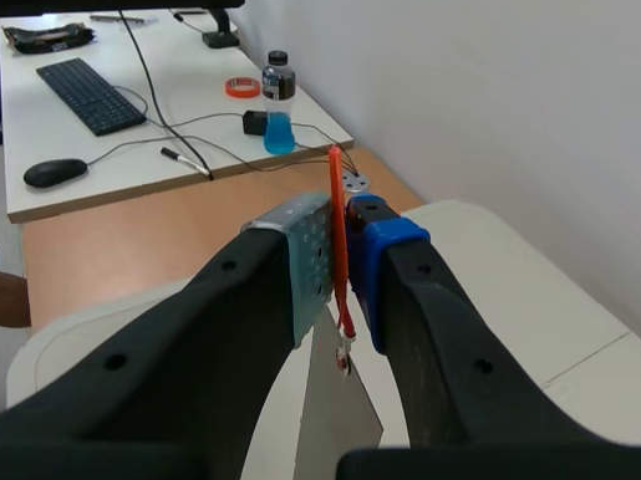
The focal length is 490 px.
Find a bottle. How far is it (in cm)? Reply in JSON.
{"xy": [276, 76], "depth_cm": 96.3}
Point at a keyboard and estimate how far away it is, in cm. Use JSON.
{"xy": [88, 95], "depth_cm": 114.0}
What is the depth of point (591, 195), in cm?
68.3
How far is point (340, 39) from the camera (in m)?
1.128
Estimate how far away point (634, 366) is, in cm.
49.7
